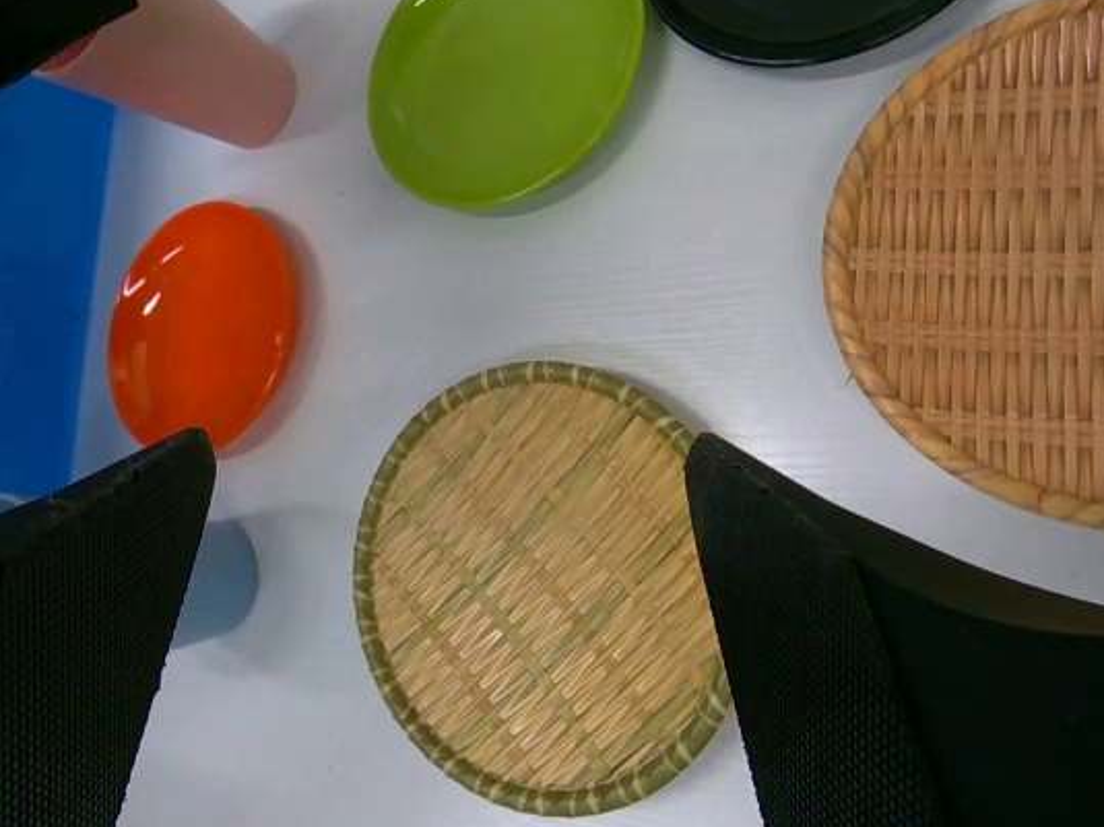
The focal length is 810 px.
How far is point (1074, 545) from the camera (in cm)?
25.8
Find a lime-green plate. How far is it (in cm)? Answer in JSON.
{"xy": [512, 44], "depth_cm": 39.8}
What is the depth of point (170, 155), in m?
0.531
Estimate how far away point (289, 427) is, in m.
0.436
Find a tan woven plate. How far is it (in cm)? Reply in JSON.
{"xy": [970, 248], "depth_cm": 27.7}
